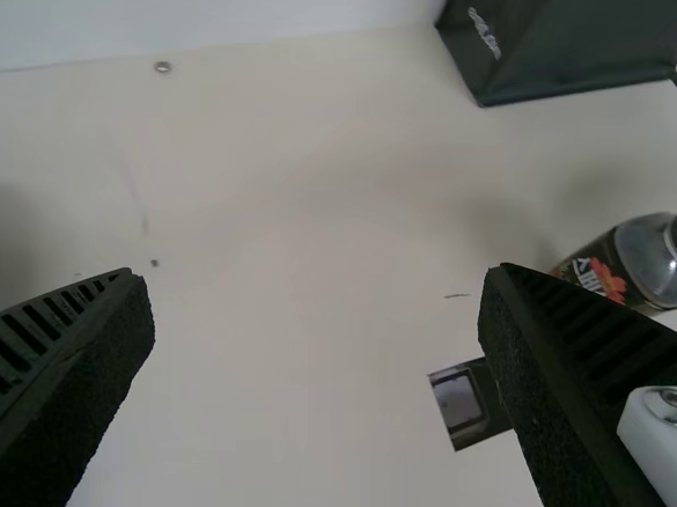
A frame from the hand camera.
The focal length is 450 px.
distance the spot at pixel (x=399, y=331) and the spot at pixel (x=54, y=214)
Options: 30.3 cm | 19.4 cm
30.3 cm
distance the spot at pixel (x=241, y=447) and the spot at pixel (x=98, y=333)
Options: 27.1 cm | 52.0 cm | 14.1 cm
27.1 cm
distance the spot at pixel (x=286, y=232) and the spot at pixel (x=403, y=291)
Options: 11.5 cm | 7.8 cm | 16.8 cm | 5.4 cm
11.5 cm
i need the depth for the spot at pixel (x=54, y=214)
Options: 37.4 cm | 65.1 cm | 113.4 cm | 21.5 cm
37.4 cm
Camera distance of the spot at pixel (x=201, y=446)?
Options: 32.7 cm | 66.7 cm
32.7 cm
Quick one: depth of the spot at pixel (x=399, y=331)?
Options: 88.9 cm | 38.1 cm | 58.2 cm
38.1 cm
